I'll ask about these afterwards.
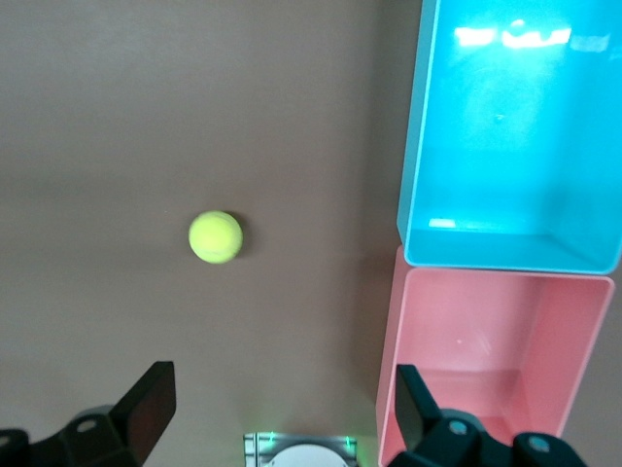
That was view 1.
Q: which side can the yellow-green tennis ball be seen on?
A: left
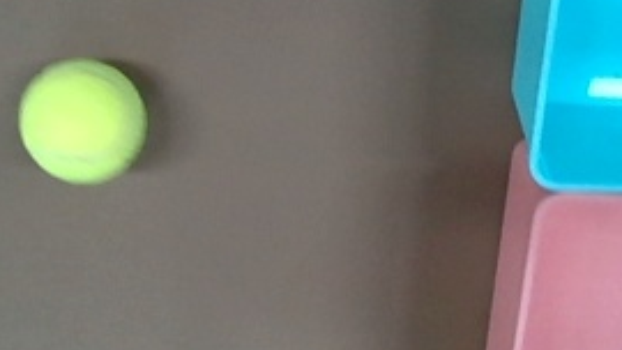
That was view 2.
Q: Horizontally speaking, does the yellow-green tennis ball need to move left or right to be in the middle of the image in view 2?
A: right
